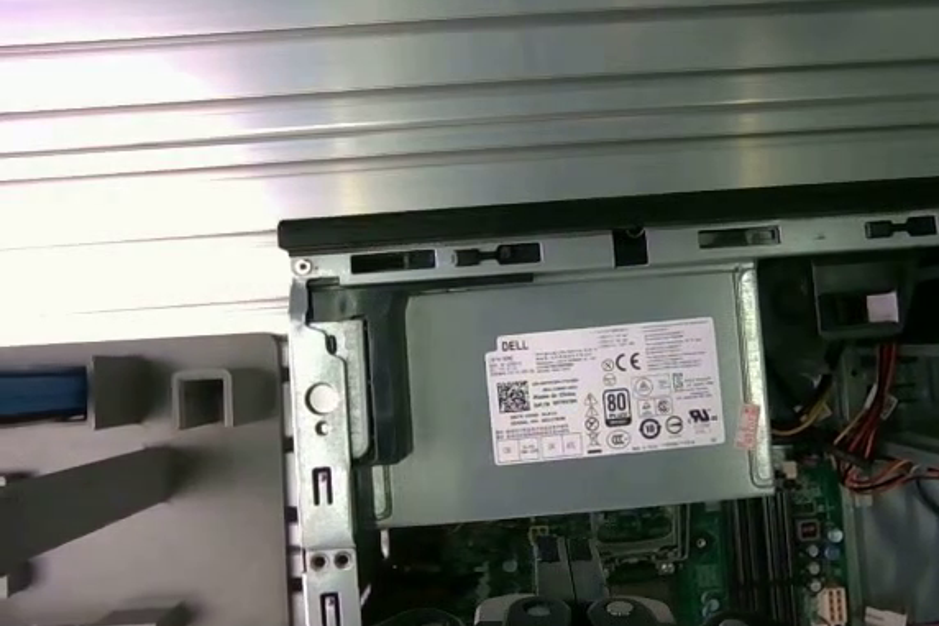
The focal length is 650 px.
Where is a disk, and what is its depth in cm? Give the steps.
Pixel: (36, 395)
Edge pixels: (43, 369), (44, 418)
Apparent size = √((44 − 43)² + (418 − 369)²) = 49 px
Physical size ≈ 2.3 cm
Depth = focal length × physical size / apparent size = 650 × 2.3 / 49 = 30.5 cm
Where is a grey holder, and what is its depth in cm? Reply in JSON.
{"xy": [183, 482], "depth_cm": 36.1}
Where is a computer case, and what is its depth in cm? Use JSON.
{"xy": [657, 232], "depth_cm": 20.9}
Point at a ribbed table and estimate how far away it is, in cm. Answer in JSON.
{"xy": [494, 97], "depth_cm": 38.1}
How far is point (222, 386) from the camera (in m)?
0.353
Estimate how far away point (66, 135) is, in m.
0.375
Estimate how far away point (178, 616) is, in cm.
35.4
